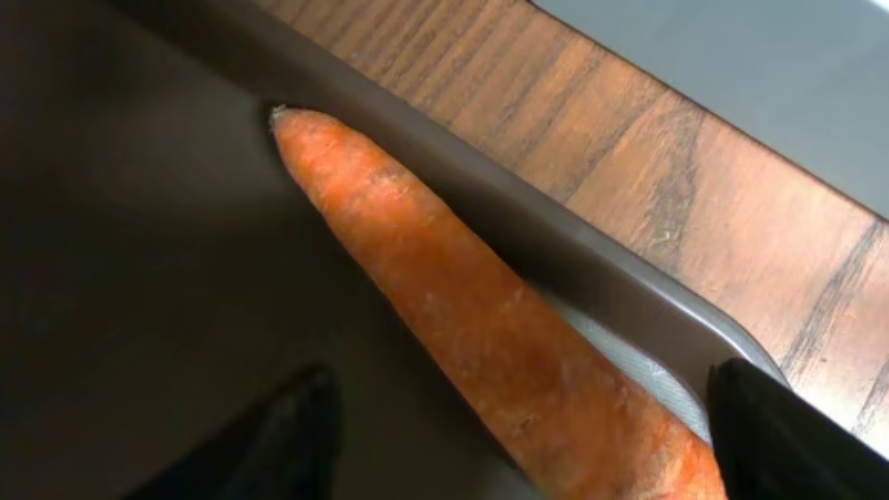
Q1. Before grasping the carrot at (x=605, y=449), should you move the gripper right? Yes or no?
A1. Yes.

